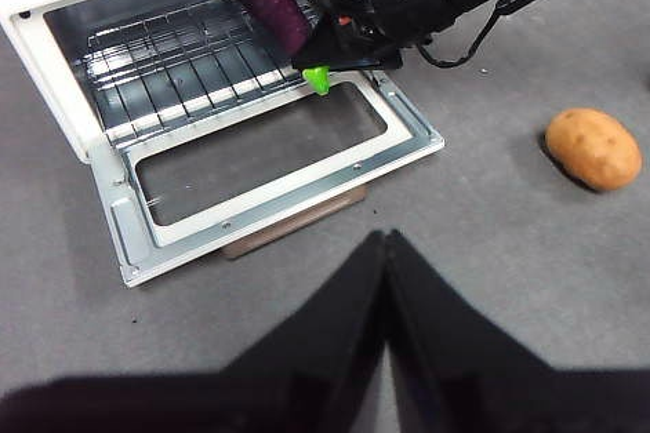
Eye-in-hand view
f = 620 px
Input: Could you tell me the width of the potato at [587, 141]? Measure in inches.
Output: 2.5 in
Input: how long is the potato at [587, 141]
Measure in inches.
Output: 3.5 in
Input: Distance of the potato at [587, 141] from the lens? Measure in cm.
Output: 55.8 cm
